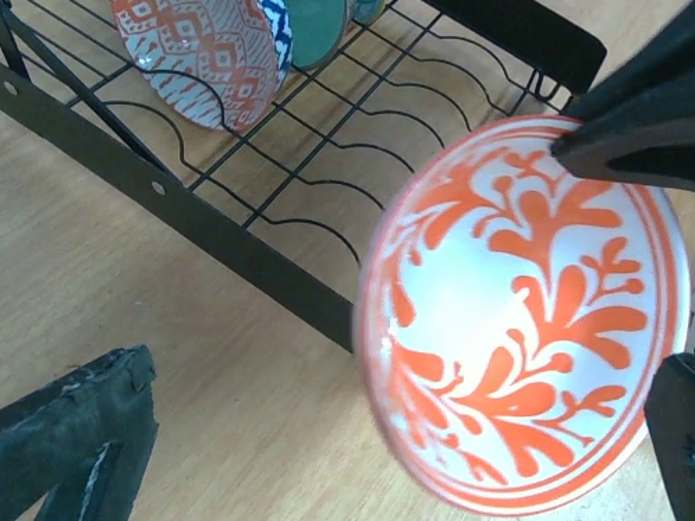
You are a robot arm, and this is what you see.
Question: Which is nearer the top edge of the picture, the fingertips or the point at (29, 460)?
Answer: the fingertips

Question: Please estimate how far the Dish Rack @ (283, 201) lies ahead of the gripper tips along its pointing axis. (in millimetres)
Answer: 225 millimetres

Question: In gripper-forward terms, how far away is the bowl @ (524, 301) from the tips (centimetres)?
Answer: 8.8 centimetres

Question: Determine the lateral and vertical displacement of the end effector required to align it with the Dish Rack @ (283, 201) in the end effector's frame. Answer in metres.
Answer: 0.075 metres to the left and 0.080 metres down

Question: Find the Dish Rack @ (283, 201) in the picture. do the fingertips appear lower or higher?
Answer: lower

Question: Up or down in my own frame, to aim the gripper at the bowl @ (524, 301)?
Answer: down

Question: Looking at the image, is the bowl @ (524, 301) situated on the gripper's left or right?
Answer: right

